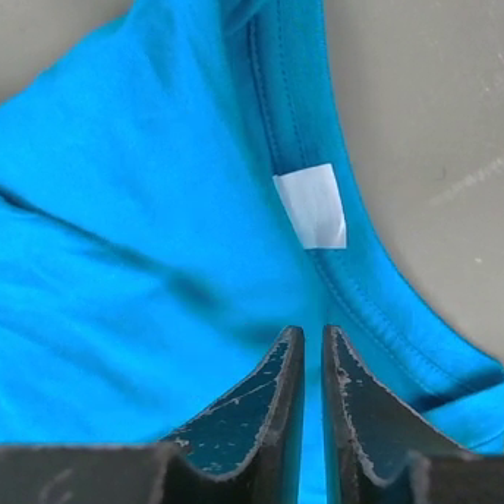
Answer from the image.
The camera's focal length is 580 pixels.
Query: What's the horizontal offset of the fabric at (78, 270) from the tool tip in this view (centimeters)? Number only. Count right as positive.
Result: -7.8
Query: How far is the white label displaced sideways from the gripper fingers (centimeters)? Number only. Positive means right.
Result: -0.2
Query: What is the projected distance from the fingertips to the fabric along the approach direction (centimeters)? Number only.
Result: 3.8
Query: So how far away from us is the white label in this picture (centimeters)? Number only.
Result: 17.9
